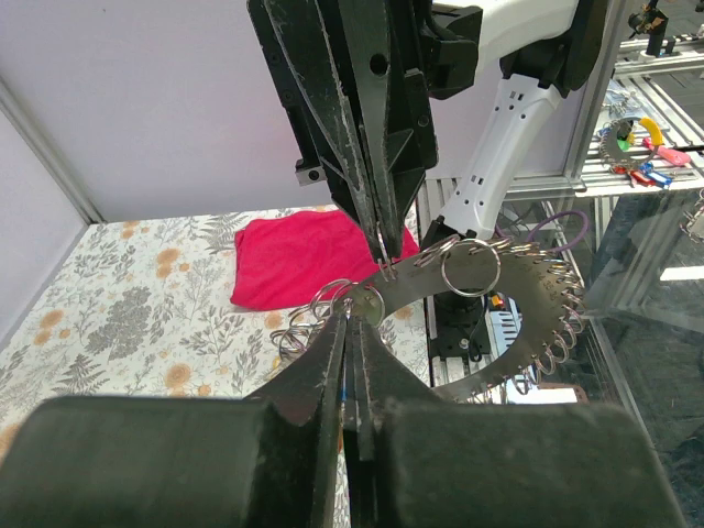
farther object (the spot at pixel [296, 37] | the spot at pixel [114, 348]) - The spot at pixel [114, 348]
the spot at pixel [189, 47]/the spot at pixel [164, 230] closer to camera - The spot at pixel [189, 47]
the spot at pixel [435, 187] depth estimate - 857 millimeters
distance from camera to the spot at pixel [182, 215] - 960 millimeters
camera-to-spot at pixel [190, 238] distance - 847 millimeters
